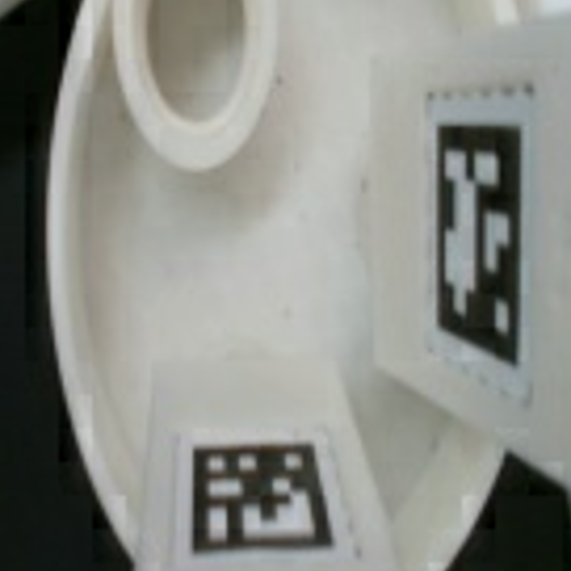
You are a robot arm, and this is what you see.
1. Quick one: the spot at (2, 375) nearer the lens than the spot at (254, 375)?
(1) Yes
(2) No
(2) No
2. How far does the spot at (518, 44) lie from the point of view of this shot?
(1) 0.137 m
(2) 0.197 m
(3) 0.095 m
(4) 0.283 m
(3) 0.095 m
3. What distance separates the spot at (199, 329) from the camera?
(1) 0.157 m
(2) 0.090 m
(1) 0.157 m
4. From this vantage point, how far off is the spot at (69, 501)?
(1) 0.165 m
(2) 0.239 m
(1) 0.165 m
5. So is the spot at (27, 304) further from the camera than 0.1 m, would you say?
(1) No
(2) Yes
(2) Yes
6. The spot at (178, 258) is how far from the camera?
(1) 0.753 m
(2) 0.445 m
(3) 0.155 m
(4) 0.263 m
(3) 0.155 m
